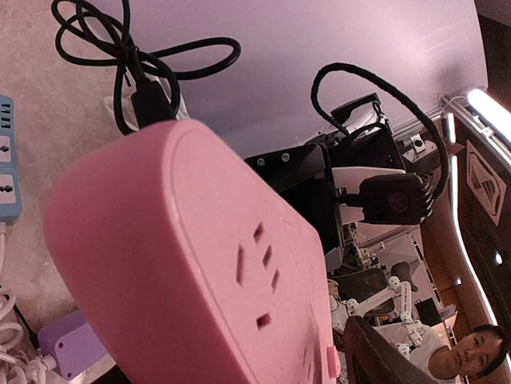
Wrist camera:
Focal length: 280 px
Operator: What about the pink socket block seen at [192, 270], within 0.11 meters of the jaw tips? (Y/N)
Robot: Y
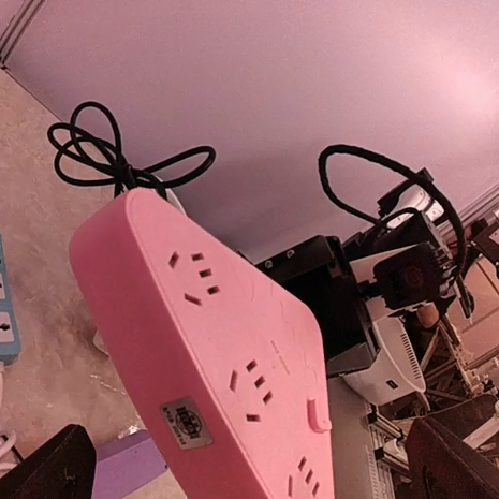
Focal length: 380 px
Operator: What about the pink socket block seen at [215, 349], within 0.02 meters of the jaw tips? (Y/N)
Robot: N
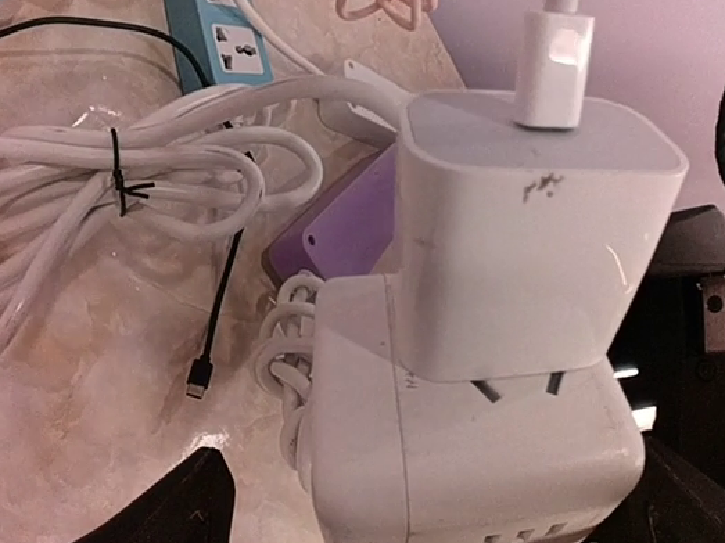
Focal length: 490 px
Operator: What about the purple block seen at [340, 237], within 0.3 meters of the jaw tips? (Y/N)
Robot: Y
